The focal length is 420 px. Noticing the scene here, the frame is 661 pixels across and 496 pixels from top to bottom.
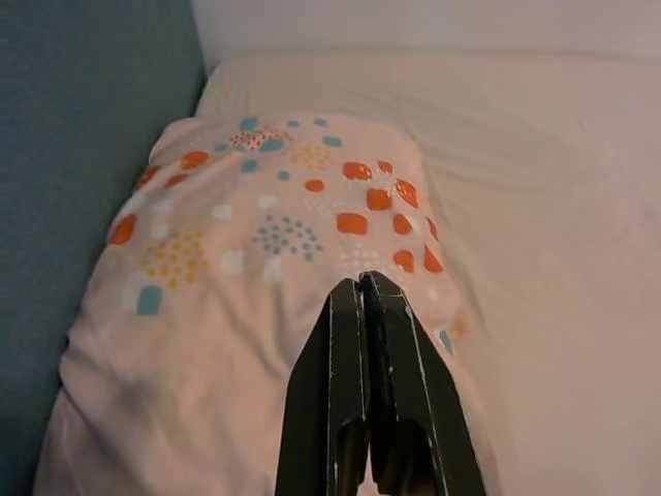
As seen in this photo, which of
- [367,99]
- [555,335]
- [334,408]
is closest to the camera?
[334,408]

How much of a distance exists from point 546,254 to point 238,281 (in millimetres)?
403

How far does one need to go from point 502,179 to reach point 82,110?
0.542 metres

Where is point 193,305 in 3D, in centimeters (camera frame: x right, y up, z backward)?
(-10.4, -4.4, -31.8)

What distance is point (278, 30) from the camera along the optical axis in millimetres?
824

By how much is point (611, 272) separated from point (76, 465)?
1.893 ft

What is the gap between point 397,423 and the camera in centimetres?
6.6

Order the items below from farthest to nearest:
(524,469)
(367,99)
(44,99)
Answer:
(367,99) → (524,469) → (44,99)

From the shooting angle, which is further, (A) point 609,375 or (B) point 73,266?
(A) point 609,375

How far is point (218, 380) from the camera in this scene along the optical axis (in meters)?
0.293

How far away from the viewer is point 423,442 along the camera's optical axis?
0.065m

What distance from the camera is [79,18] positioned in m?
0.358

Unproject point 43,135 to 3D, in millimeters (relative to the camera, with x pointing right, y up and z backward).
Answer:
(-210, 81, -307)

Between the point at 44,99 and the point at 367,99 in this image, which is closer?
the point at 44,99

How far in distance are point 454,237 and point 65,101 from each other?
1.463ft

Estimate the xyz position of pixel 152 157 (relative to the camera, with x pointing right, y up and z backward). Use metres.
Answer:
(-0.213, 0.106, -0.498)

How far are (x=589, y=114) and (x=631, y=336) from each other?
0.487m

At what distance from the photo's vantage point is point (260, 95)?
773 mm

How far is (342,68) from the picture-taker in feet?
2.735

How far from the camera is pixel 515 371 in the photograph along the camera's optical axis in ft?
1.458

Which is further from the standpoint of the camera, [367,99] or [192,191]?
[367,99]

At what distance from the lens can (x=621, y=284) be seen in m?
0.508

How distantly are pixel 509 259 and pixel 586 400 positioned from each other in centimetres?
17.8
